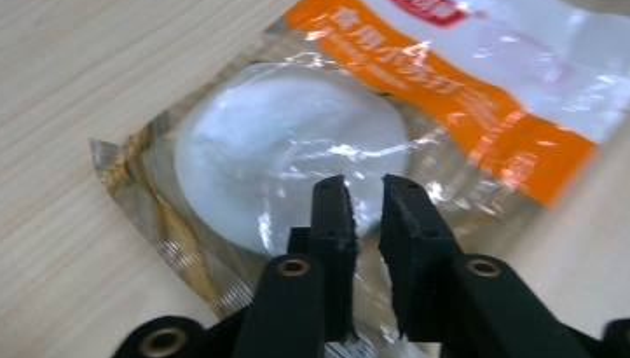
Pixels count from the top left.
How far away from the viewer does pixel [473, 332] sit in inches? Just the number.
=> 2.3
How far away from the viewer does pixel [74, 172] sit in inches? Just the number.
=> 6.8
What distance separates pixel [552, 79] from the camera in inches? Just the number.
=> 6.5
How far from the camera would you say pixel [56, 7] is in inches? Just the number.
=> 8.8
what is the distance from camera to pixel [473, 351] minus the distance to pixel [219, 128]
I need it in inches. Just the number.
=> -3.6
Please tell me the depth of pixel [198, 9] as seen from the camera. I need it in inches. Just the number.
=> 8.7
